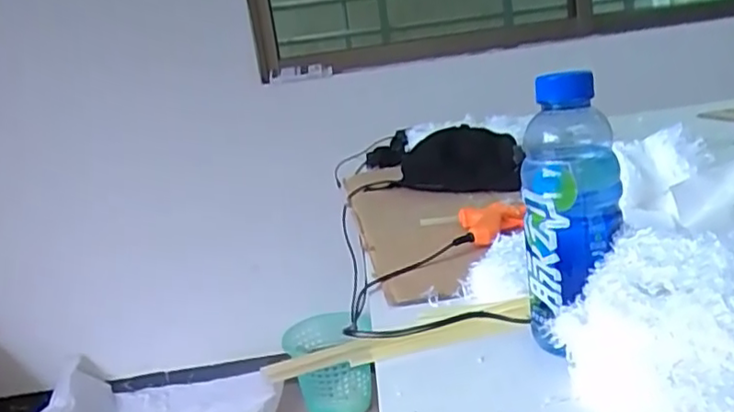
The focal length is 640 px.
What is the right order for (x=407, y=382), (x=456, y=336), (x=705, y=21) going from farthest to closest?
1. (x=705, y=21)
2. (x=456, y=336)
3. (x=407, y=382)

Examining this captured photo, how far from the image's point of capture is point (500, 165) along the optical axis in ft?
3.498

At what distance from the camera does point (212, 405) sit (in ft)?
7.079

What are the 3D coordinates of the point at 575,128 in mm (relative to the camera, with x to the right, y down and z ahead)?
(156, -58, 476)

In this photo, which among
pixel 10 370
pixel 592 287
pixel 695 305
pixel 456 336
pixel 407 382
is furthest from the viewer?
pixel 10 370

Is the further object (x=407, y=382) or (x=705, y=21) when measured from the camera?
(x=705, y=21)

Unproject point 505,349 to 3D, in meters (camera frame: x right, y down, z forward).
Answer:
(0.111, 0.115, 0.511)

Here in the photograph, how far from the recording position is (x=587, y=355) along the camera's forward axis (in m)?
0.428

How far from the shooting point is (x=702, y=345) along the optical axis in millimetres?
339

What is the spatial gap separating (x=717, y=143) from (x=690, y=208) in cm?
71.0

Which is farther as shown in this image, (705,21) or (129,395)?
(705,21)

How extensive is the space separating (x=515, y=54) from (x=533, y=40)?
11.4 cm

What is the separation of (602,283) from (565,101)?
0.135m

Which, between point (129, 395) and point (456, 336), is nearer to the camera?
point (456, 336)

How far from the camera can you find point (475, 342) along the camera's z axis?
1.728ft

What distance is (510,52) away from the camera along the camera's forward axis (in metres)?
2.452

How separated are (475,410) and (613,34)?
97.20 inches

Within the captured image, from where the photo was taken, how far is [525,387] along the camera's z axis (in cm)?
44.6

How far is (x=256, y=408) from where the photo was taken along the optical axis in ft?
6.523

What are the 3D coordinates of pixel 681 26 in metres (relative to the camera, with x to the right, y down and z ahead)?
(1.268, -0.726, 2.565)

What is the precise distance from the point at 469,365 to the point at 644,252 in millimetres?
158

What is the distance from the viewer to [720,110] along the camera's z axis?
171.5 cm

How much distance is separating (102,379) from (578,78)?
2.254 metres
